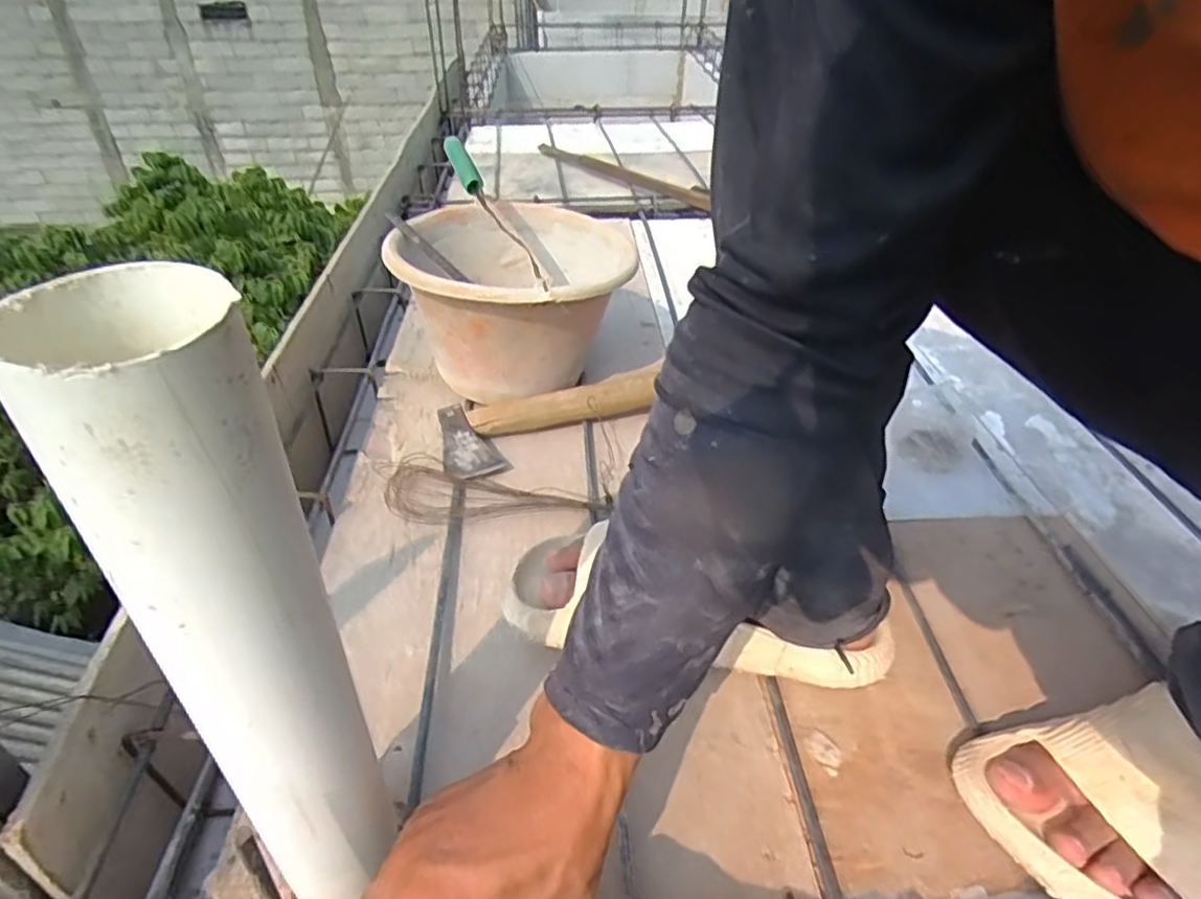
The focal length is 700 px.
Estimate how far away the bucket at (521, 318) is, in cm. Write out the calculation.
Edge pixels: (380, 259), (638, 259)
Physical span ≈ 28.6 cm
Apparent span = 638 − 380 = 258 px
Depth = focal length × physical span ÷ apparent span = 700 × 28.6 ÷ 258 = 77.6 cm
